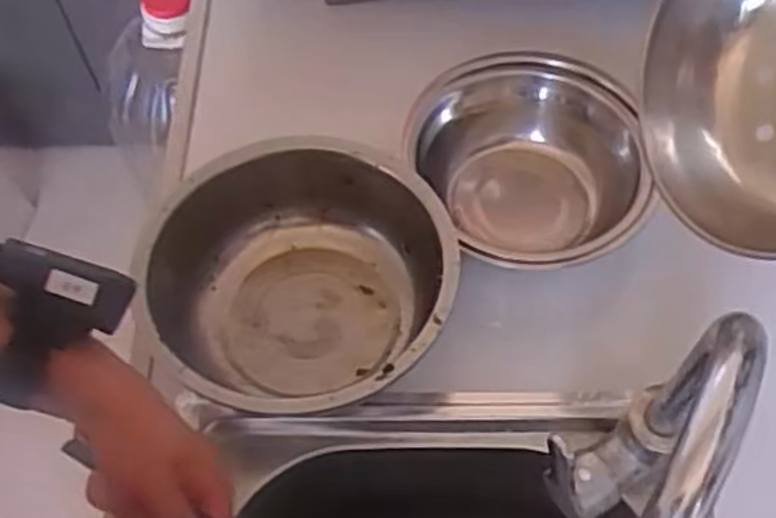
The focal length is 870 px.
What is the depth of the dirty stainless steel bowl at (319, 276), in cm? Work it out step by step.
Opposite edges: (137, 272), (461, 272)
Real size ≈ 24.5 cm
Size in the image = 461 - 137 = 324 px
Depth = focal length · real size / size in the image = 870 · 24.5 / 324 = 65.8 cm
